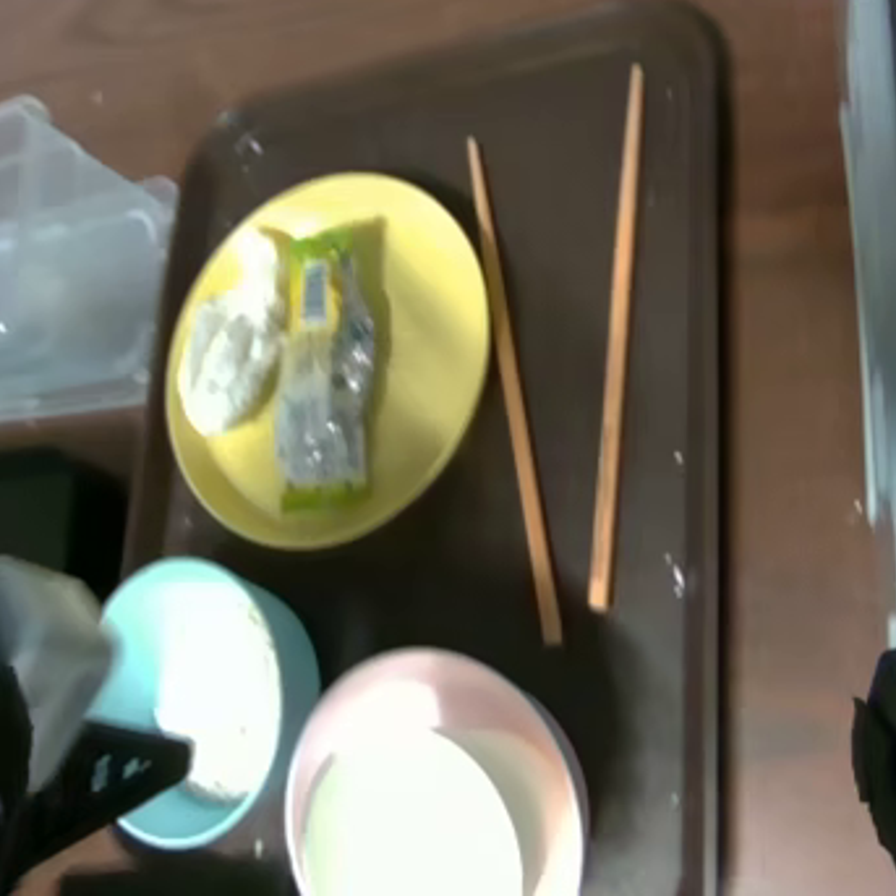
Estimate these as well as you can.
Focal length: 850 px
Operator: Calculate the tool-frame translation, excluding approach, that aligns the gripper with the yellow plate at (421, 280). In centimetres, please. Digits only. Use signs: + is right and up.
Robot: (-0.5, -3.5)
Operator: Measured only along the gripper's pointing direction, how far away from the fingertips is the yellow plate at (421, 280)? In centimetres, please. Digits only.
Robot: 32.0
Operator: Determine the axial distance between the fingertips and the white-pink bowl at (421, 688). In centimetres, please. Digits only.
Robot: 17.9
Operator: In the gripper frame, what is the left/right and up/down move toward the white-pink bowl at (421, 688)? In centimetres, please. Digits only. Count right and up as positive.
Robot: (-0.4, -15.5)
